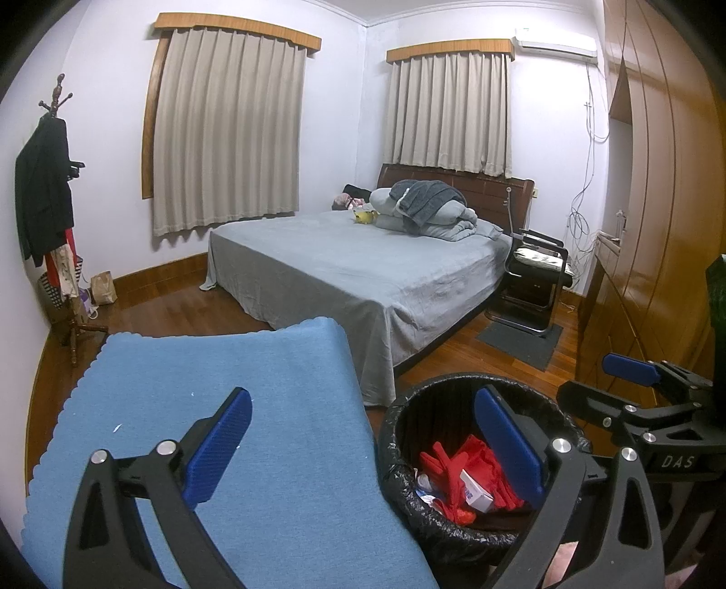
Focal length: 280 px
depth of the black liner at (x=395, y=458): 0.33 m
point-to-point distance the blue-covered table at (x=170, y=379)–the point at (x=471, y=456): 0.58 m
the blue-covered table at (x=170, y=379) observed depth: 0.41 m
point-to-point distance the point at (x=505, y=192)–the small white box at (x=477, y=492): 2.44 m
Distance (the point at (x=305, y=239), the black liner at (x=395, y=458)): 1.39 m
camera range to the point at (x=505, y=192): 2.09 m
range to the point at (x=471, y=456): 0.45 m
